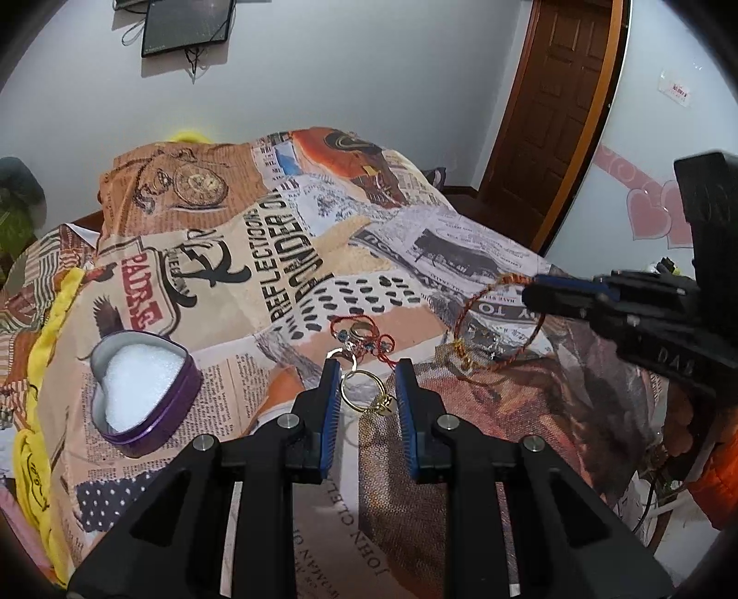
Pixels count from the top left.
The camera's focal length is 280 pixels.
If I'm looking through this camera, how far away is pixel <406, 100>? That's 1397 millimeters.
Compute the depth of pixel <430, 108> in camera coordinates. 1501 millimeters.
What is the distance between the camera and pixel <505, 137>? About 1706 millimeters from the camera.
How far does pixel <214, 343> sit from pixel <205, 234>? Looks like 254 millimeters.
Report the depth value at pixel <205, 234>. 393 millimeters, roughly.
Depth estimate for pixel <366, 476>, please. That's 127 millimeters.
